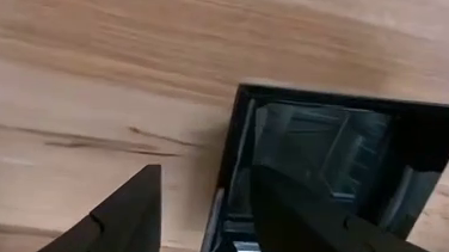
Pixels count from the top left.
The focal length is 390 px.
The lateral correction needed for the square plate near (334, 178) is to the right.
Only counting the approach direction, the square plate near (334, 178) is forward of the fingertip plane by 1.3 centimeters.
